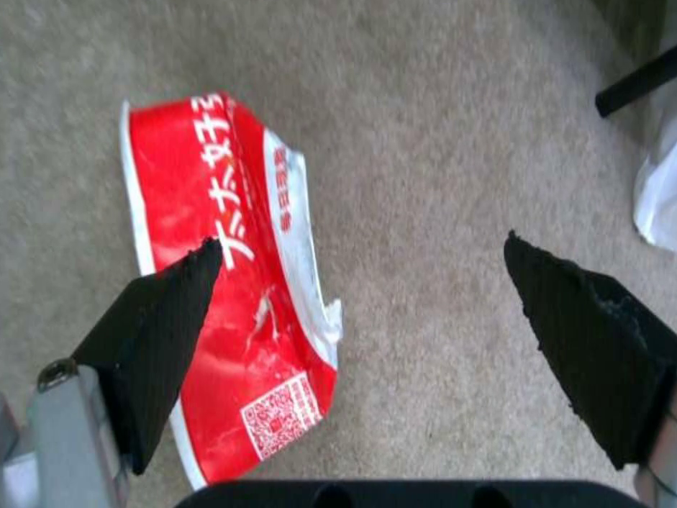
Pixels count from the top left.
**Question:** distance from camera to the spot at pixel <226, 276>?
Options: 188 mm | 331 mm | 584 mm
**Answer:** 188 mm

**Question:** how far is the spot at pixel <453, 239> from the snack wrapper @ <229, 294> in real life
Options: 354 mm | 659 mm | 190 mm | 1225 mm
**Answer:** 190 mm

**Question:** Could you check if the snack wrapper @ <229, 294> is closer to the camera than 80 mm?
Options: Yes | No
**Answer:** No

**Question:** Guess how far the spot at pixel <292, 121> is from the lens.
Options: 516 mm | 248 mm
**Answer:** 248 mm

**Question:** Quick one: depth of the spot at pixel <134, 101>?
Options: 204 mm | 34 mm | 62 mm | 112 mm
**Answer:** 204 mm

